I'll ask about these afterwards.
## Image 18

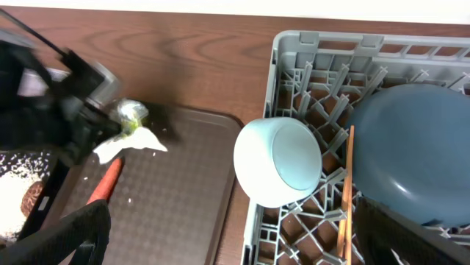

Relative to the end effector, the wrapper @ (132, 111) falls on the left.
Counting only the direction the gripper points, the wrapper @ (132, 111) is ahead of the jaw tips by 33.4 centimeters.
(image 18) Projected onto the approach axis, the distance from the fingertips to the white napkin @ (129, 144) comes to 31.2 centimeters.
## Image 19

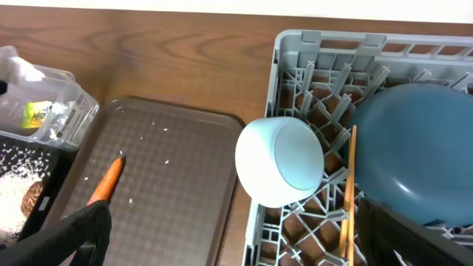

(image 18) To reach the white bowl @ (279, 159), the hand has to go right.
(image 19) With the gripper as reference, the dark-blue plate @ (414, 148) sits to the right.
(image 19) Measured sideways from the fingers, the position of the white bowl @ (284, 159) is 5.6 centimeters to the right.
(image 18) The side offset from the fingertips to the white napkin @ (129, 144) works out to 19.1 centimeters to the left.
